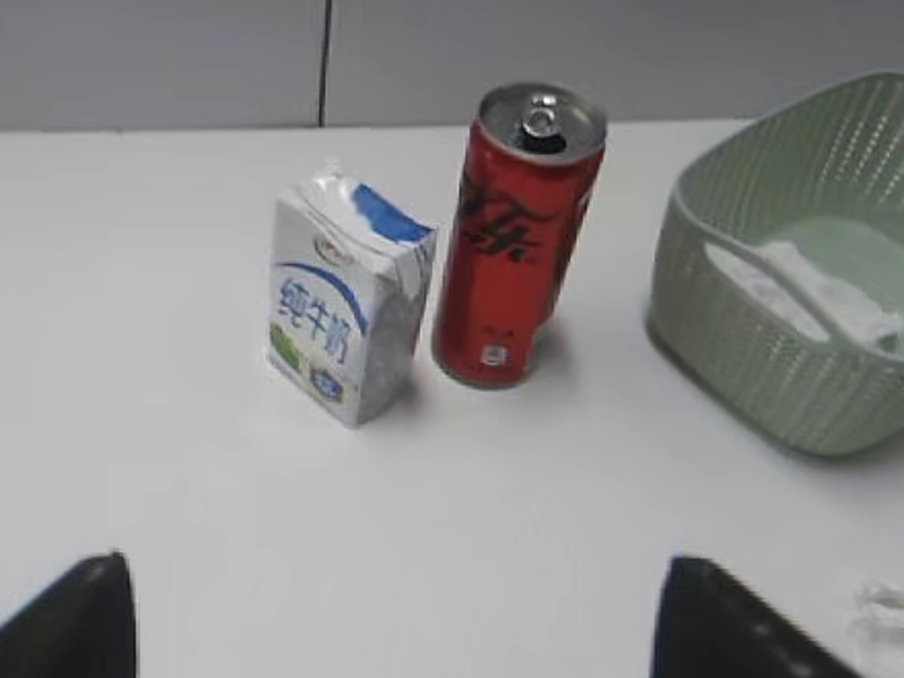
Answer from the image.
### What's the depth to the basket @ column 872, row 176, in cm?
58.5 cm from the camera.

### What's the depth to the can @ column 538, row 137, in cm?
40.7 cm from the camera.

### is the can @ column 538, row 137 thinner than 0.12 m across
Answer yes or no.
yes

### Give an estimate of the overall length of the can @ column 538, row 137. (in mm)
My estimate is 145 mm.

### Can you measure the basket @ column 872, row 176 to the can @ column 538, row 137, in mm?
283 mm or so.

